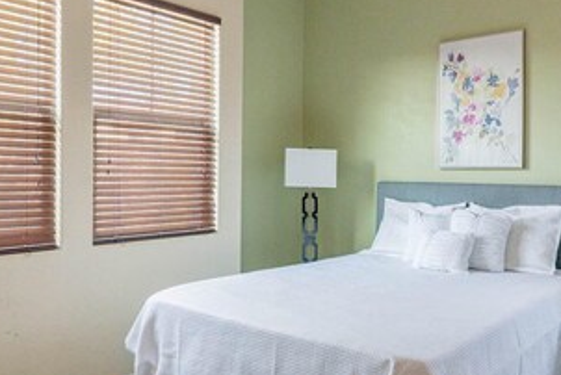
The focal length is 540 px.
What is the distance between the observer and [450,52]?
3799 mm

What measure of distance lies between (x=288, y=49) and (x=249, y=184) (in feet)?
4.21

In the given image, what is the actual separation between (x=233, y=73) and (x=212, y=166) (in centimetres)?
69

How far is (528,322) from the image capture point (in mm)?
2213

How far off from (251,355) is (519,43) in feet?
8.94

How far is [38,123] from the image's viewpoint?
2973mm

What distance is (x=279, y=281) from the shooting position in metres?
2.81

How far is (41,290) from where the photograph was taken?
2.99 m

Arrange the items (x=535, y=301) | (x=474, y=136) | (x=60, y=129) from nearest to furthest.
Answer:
(x=535, y=301) → (x=60, y=129) → (x=474, y=136)

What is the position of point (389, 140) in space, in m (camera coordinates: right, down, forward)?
(0.90, -0.39, 4.26)

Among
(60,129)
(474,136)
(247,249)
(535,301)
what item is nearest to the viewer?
(535,301)

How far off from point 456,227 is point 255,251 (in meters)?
1.79

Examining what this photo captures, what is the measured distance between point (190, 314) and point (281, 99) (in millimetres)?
2707

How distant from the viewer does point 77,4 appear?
3.06 meters

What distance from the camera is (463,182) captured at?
3.76m

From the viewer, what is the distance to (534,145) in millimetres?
3417

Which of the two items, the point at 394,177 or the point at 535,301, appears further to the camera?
the point at 394,177

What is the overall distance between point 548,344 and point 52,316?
8.28 feet

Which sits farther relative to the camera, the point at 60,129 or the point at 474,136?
the point at 474,136

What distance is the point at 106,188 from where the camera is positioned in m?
3.28

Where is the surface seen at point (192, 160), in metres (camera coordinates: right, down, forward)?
(-0.58, -0.19, 3.72)

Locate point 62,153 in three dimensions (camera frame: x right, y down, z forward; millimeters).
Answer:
(-1161, -190, 3045)

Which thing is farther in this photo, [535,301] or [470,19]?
[470,19]
